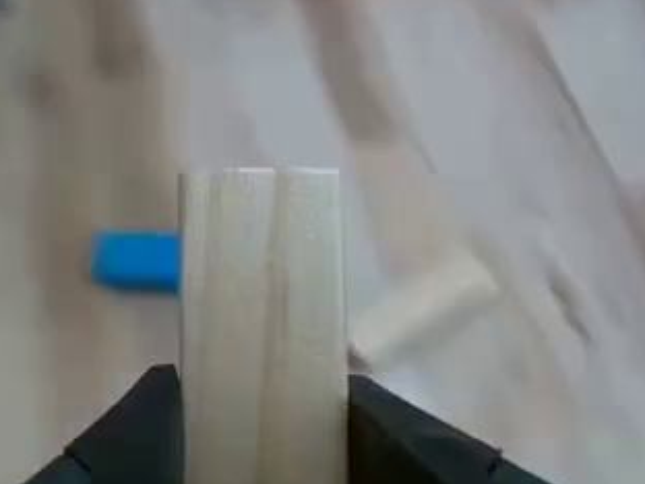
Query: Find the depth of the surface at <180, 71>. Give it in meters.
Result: 0.389 meters or so.
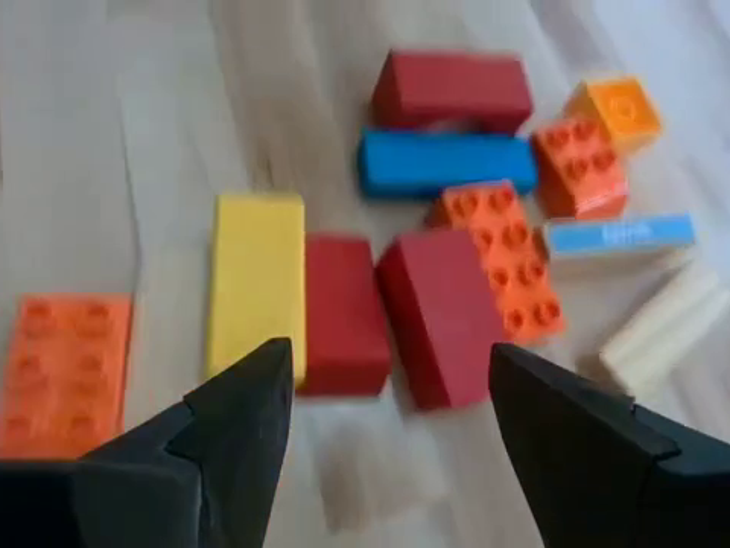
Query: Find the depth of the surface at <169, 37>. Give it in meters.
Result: 0.213 meters or so.
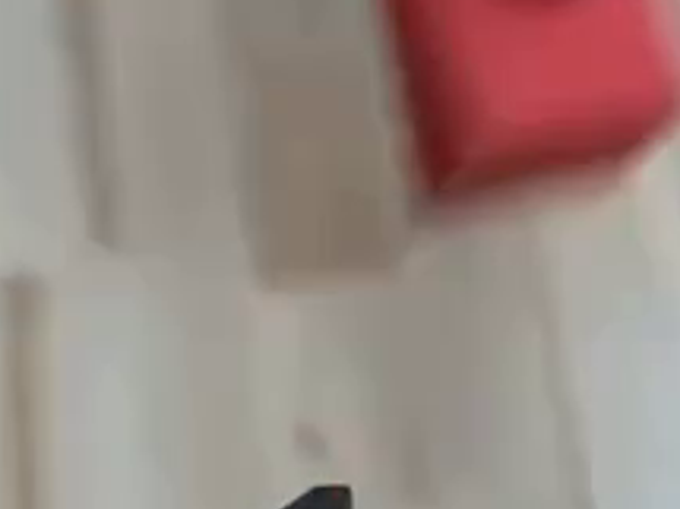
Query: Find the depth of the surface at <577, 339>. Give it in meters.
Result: 0.288 meters or so.
